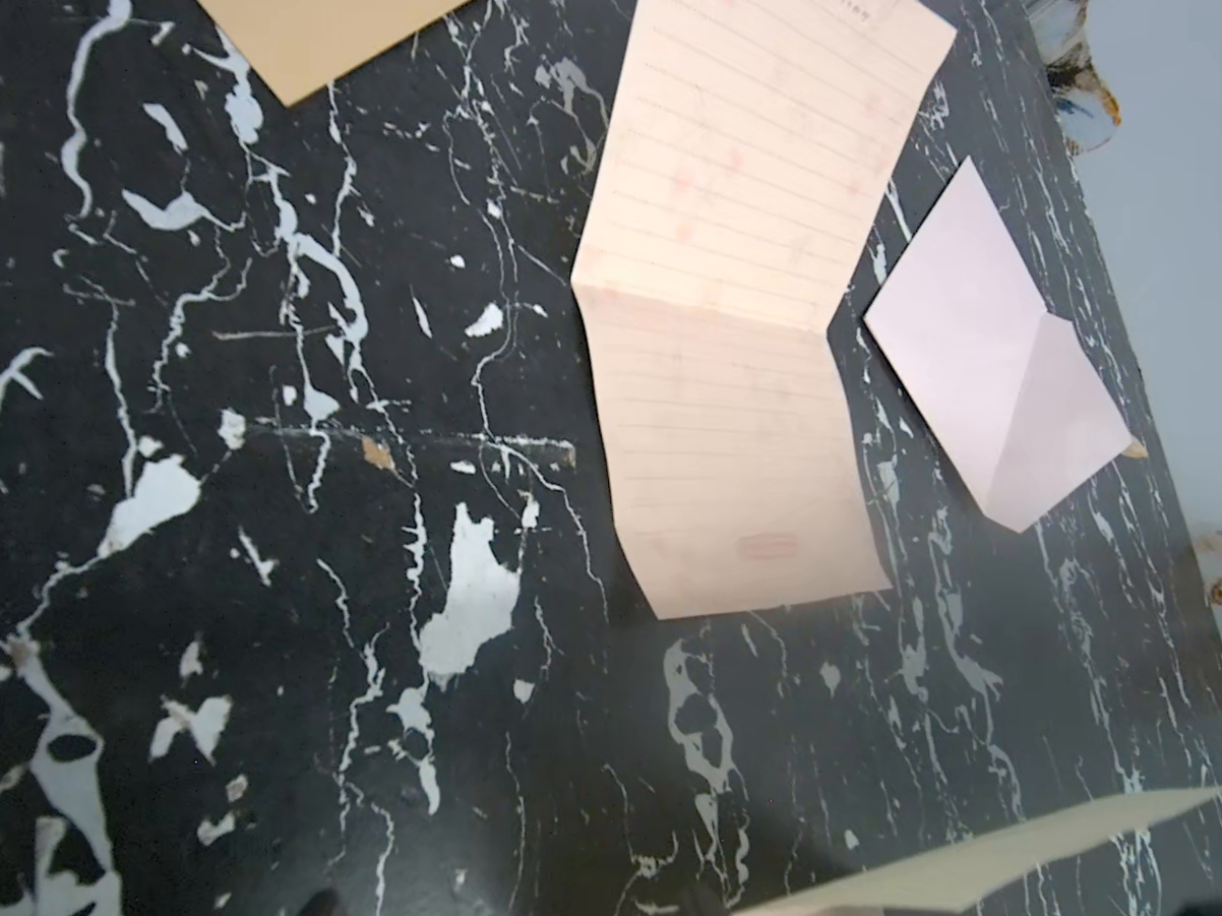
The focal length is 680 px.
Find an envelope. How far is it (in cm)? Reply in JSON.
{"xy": [994, 369], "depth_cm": 37.7}
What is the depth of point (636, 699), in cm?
19.1
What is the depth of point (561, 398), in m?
0.200
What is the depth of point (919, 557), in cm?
29.2
